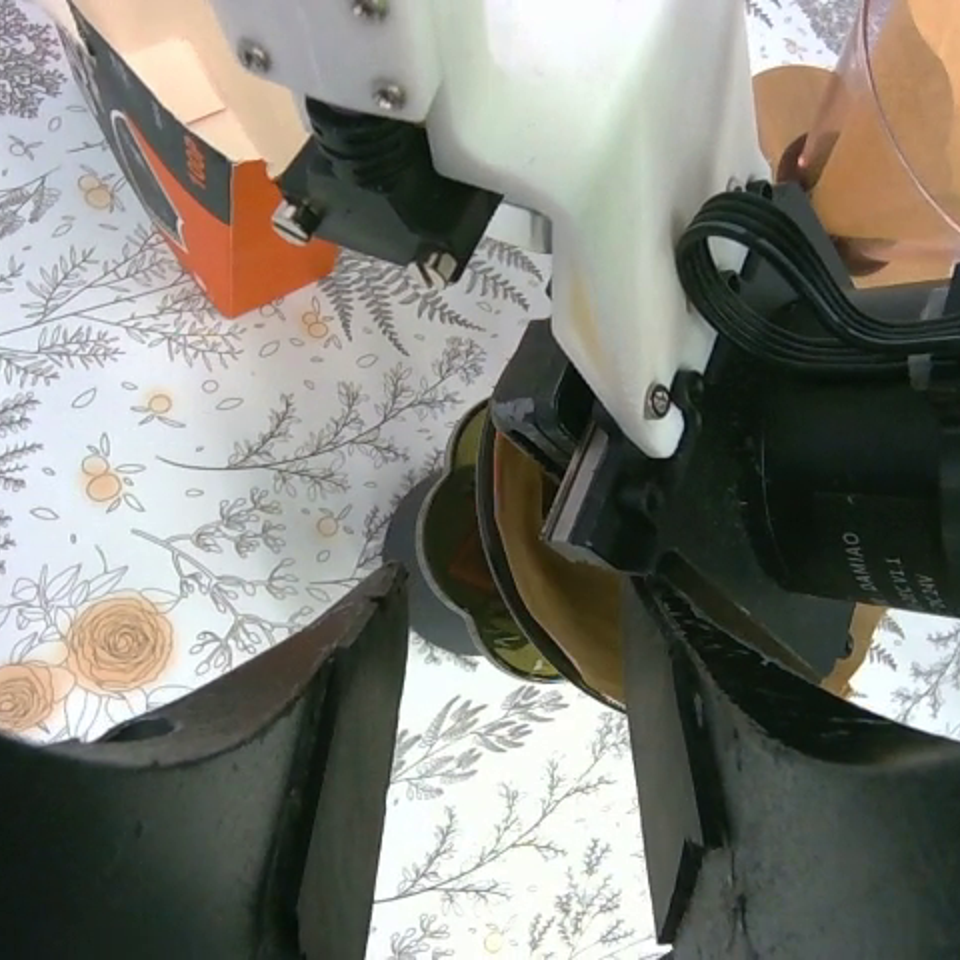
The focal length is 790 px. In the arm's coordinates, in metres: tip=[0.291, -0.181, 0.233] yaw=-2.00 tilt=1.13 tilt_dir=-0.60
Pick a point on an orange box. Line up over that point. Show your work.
Orange box: at (153, 61)
Going straight down, the gripper lands at: (511, 585)
Offset right in the picture ≈ -0.106 m
Offset up in the picture ≈ 0.261 m
Picture right, in the arm's axes = (cos(yaw), sin(yaw)) = (cos(-2.00), sin(-2.00)) = (-0.416, -0.909)
Picture up, in the arm's axes = (-sin(yaw), cos(yaw)) = (0.909, -0.416)
Move = offset right × picture right + offset up × picture up = -0.106 × (-0.416, -0.909) + 0.261 × (0.909, -0.416) = (0.281, -0.012) m
Goal = tip + move = (0.291, -0.181) + (0.281, -0.012) = (0.572, -0.193) m
Length of the move = √(0.281² + (-0.012)²) = 0.281 m
Lined up already (within 0.02 m)? 0.281 ≥ 0.02, so no
